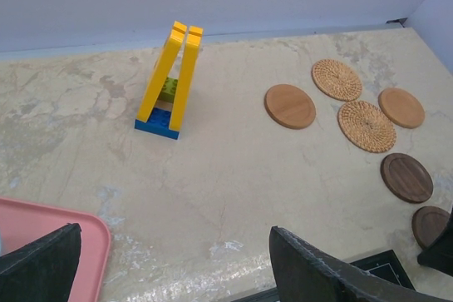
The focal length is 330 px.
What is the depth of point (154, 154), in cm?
45.3
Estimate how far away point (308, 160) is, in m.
0.502
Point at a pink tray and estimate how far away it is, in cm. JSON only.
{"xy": [23, 221], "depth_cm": 37.4}
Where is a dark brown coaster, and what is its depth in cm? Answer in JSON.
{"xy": [406, 177], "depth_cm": 51.8}
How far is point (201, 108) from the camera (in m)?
0.507
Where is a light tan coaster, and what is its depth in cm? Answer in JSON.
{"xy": [365, 126], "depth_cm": 55.6}
